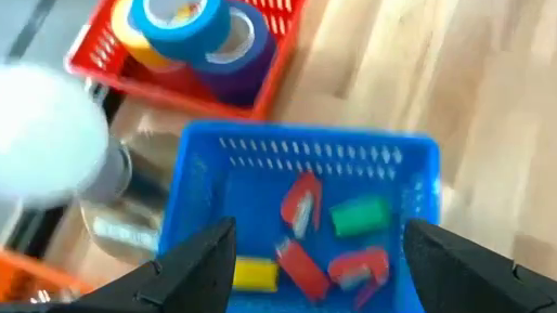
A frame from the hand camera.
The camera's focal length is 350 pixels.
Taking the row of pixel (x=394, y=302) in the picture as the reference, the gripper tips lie above it.
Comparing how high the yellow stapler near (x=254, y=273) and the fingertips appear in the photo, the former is lower.
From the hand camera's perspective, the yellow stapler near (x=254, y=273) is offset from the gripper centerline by 0.076 m down.
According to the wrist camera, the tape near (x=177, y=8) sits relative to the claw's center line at 0.084 m up.
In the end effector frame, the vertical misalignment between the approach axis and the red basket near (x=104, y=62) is 0.049 m up.
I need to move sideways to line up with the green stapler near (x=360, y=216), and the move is 0.035 m right.
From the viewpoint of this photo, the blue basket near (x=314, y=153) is 0.225 m away.
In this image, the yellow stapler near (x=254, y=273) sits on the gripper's left.
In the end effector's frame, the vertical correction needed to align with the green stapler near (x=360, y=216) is 0.045 m down.
